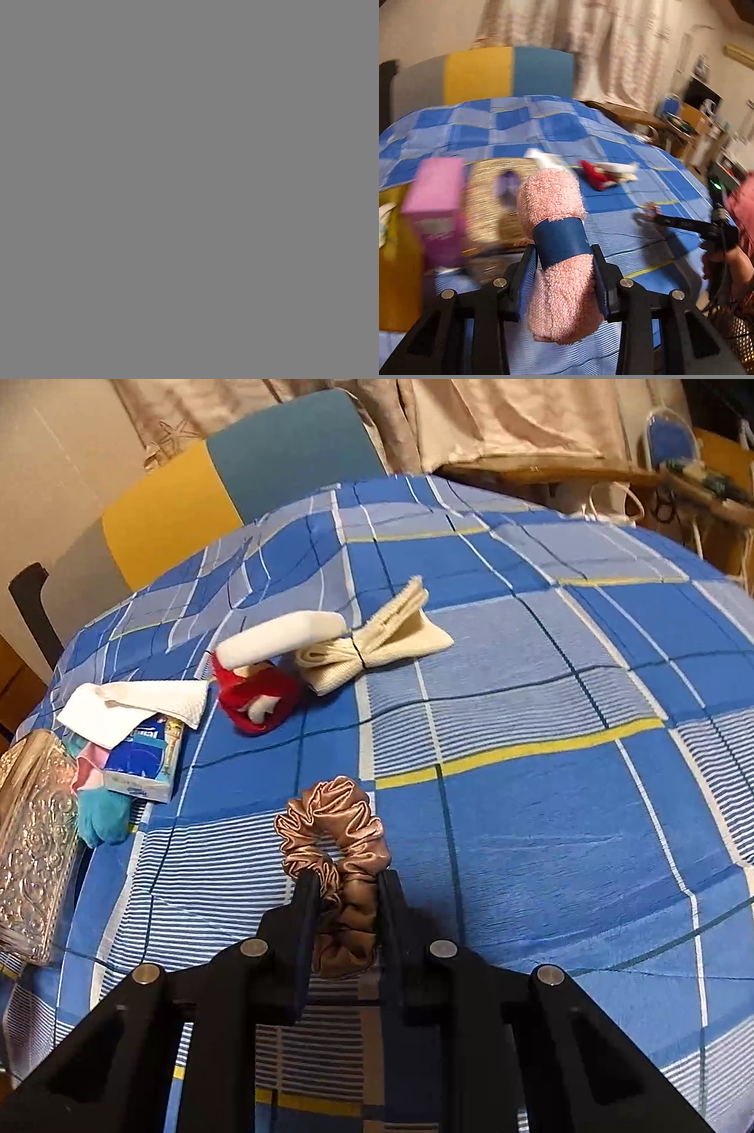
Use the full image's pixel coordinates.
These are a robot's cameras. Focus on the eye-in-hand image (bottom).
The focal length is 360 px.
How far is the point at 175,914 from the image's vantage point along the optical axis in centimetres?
16.1

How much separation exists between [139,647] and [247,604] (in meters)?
0.267

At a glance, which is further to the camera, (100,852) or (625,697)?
(100,852)

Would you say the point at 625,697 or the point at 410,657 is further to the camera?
the point at 410,657

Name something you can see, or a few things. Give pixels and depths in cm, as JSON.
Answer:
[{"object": "blue checked bedspread", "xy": [552, 814], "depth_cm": 14.2}, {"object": "brown satin scrunchie", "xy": [334, 844], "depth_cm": 12.8}]

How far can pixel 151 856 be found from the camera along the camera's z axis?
0.636 ft

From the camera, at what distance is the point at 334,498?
18.63 inches

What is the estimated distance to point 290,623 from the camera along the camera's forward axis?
17.3 centimetres

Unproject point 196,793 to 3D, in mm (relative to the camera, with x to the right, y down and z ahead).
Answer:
(-121, 24, 219)

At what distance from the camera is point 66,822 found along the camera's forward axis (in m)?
0.187

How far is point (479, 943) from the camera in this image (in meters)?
0.118

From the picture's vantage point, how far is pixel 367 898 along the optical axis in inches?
4.29

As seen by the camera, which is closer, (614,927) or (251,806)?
(614,927)

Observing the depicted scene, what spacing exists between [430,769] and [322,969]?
0.352 ft

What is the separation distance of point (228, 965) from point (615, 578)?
37.1cm

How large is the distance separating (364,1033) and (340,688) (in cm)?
20.0

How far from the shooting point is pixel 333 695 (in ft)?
0.768

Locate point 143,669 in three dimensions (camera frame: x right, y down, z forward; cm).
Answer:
(-31.9, -12.7, 40.8)
